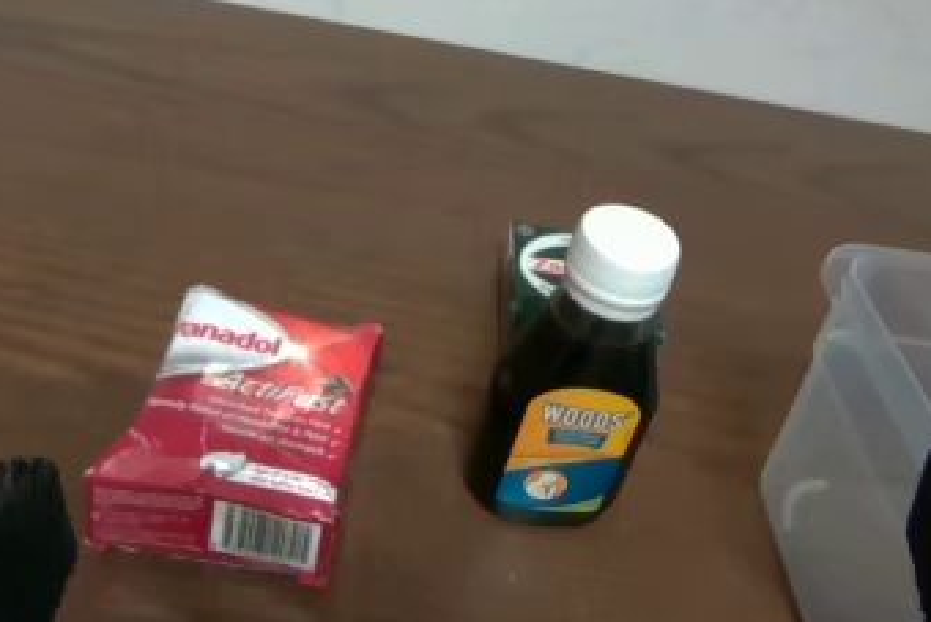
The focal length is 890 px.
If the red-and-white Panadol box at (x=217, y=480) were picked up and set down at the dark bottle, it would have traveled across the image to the right.
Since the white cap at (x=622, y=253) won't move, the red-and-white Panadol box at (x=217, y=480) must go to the right in the image to meet it.
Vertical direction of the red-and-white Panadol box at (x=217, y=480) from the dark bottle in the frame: down
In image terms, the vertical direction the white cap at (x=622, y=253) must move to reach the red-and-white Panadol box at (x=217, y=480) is down.
